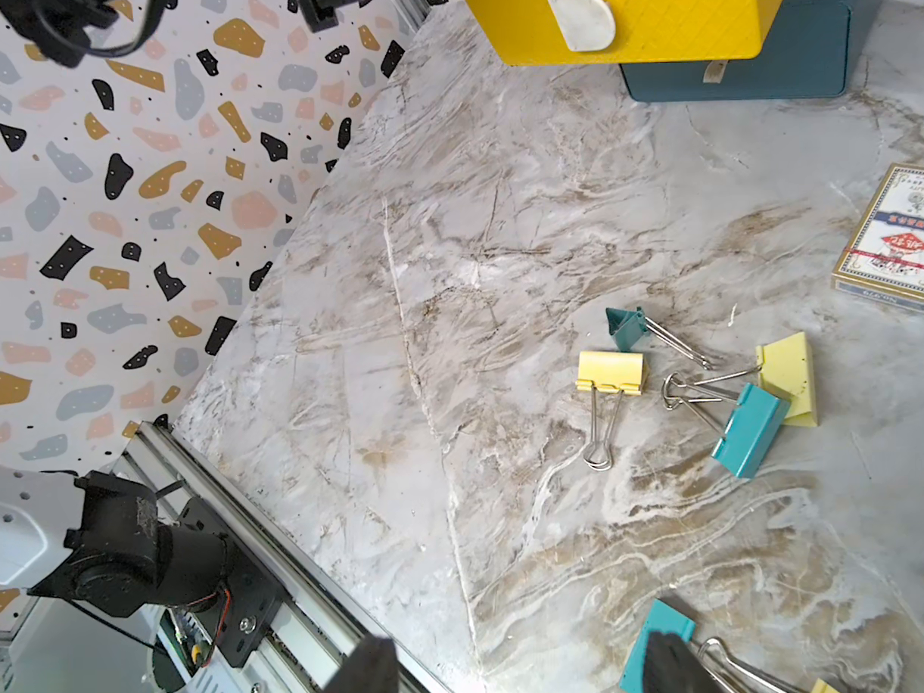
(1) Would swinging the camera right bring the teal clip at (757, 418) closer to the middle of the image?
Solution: yes
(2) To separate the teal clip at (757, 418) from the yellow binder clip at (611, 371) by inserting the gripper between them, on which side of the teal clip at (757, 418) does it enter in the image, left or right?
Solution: left
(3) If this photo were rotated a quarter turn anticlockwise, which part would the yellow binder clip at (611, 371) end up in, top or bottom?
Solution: top
